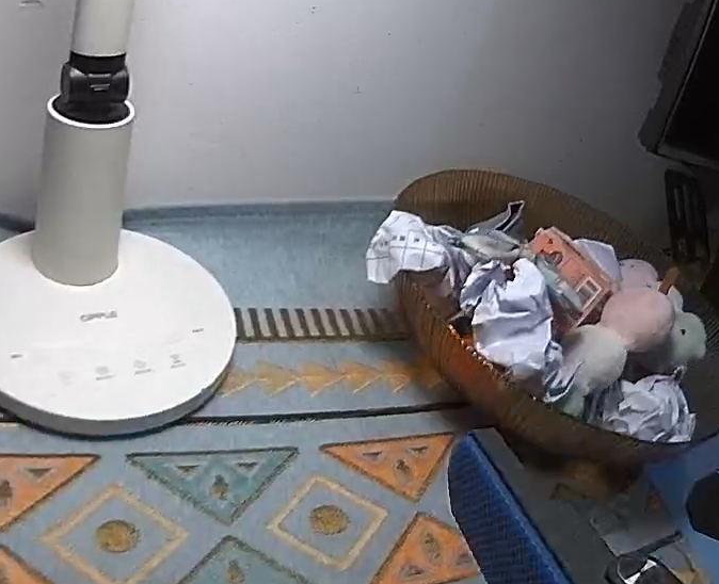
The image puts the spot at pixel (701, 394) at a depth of 15.9 inches.
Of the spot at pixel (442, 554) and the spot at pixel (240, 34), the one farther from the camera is the spot at pixel (240, 34).
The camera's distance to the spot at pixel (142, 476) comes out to 11.1 inches.
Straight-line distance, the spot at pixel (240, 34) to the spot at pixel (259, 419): 8.9 inches.
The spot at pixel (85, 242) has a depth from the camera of 12.9 inches.
